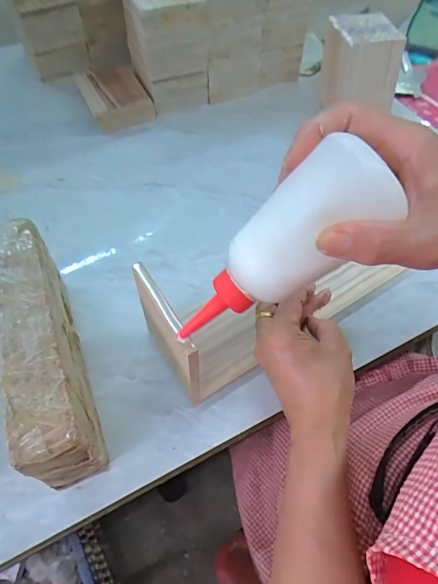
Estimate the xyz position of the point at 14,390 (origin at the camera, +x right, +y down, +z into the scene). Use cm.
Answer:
(-13.5, 6.5, 25.0)

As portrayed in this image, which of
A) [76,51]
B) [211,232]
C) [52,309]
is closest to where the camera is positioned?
[52,309]

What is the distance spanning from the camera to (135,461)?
12.70 inches

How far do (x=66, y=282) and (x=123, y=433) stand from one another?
17.7cm

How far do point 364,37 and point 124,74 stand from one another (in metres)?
0.35

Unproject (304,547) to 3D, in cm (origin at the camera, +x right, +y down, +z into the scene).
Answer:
(5.4, 16.3, 24.1)

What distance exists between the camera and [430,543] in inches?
6.14

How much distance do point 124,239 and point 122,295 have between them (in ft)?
0.26

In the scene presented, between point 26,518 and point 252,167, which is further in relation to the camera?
point 252,167

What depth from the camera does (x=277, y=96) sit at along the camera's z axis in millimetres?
629

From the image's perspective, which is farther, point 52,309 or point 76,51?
point 76,51

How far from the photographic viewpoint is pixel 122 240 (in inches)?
17.83

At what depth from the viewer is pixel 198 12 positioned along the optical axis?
0.49m

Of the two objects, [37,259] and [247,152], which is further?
[247,152]

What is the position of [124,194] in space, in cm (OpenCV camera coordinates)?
(-12.4, -12.9, 49.9)

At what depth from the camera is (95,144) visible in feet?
1.80

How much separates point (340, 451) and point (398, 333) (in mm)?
167

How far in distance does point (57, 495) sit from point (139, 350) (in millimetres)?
137

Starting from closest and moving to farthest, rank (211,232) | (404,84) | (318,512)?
(318,512) → (211,232) → (404,84)

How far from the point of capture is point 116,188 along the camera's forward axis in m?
0.51

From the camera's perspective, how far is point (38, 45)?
58.4 cm

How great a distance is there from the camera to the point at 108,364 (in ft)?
1.22

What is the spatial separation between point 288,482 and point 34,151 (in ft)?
1.75
